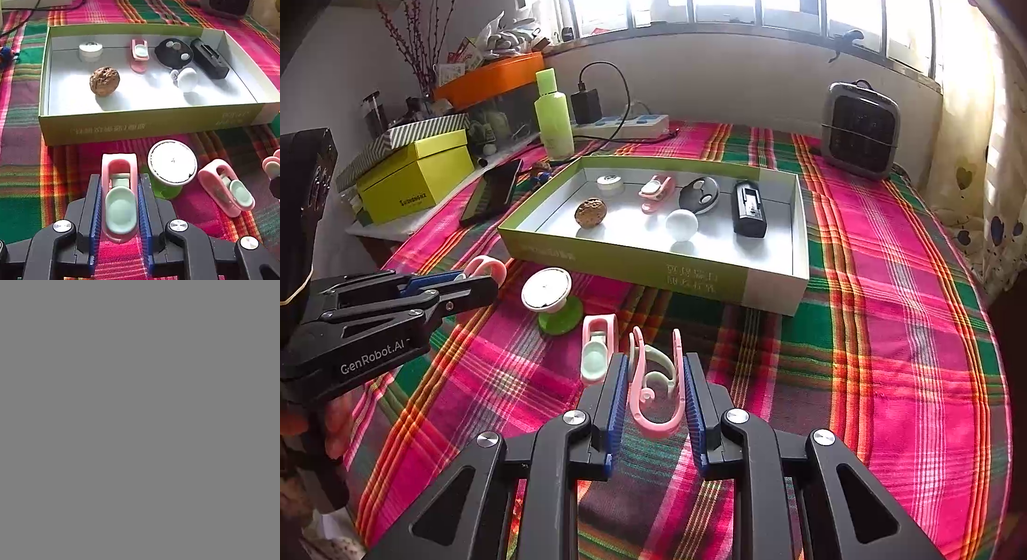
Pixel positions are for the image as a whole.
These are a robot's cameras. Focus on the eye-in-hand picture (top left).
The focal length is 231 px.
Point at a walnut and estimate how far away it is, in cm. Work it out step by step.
Pixel: (105, 81)
Edge pixels: (89, 82), (119, 82)
Span in pixels = 119 - 89 = 30 px
Actual span ≈ 2.8 cm
Depth = focal length * actual span / span in pixels = 231 * 2.8 / 30 = 21.6 cm
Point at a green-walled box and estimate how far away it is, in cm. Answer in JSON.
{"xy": [156, 126], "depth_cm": 18.6}
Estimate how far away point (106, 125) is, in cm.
17.4
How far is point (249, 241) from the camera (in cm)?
6.4
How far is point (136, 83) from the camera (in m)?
0.243
